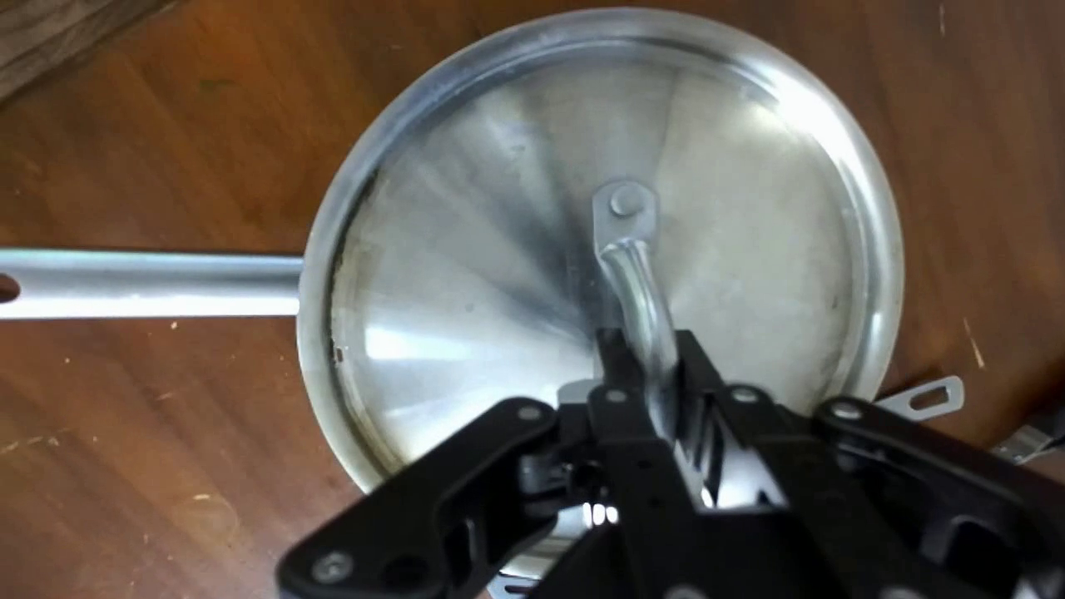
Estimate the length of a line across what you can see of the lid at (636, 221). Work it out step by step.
True size: about 17.3 cm
Edge pixels: (301, 280), (885, 178)
Size in pixels = sqrt((885 - 301)^2 + (280 - 178)^2) = 593 px
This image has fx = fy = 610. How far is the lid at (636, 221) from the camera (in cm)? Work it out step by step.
Distance = focal length * true size / size in pixels = 610 * 17.3 / 593 = 17.8 cm
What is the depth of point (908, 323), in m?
0.363
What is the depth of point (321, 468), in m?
0.340
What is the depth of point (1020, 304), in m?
0.371
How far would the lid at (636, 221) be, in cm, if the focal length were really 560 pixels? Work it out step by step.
Distance = focal length * true size / size in pixels = 560 * 17.3 / 593 = 16.3 cm
